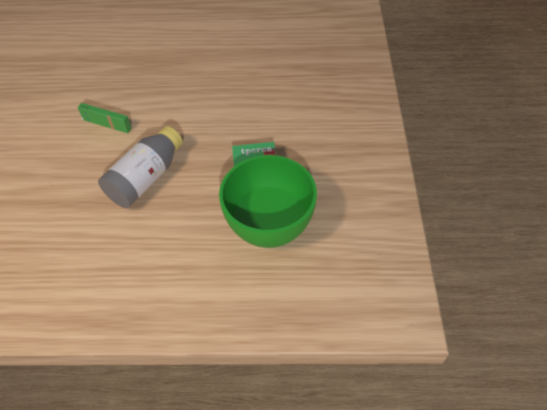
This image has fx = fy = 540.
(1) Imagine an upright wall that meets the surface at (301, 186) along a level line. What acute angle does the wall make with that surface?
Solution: 13°
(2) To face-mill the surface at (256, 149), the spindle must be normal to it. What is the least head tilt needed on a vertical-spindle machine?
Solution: 0°
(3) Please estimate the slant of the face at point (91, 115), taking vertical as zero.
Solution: 1°
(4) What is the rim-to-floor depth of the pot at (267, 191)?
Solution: 1.7 in
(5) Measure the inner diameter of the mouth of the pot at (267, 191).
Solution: 3.9 in
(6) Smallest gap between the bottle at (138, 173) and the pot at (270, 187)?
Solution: 3.3 in
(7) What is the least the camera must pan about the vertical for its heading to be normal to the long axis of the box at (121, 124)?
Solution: 22°
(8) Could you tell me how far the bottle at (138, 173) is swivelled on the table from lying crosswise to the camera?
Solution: 57°
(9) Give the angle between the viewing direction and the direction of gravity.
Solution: 36°
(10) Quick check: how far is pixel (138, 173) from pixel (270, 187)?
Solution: 6.0 in
